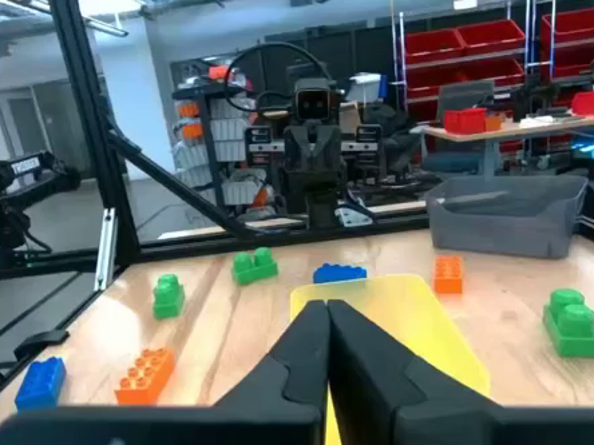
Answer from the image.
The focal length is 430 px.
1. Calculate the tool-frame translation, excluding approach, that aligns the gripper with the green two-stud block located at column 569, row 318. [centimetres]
Right 23.4 cm, then down 13.3 cm
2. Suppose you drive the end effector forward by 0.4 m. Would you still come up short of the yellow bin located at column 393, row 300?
No
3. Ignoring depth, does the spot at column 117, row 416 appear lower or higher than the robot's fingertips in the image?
Lower
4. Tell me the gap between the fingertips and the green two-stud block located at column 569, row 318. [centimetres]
35.1 cm
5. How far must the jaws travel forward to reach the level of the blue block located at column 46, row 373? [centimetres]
25.7 cm
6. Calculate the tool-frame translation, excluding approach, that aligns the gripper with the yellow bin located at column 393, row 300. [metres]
Right 0.098 m, then down 0.143 m
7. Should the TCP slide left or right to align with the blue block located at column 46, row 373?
Left
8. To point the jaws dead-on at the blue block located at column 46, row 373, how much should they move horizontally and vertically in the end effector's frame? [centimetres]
Left 24.5 cm, then down 21.5 cm
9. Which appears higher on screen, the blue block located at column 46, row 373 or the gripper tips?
The gripper tips
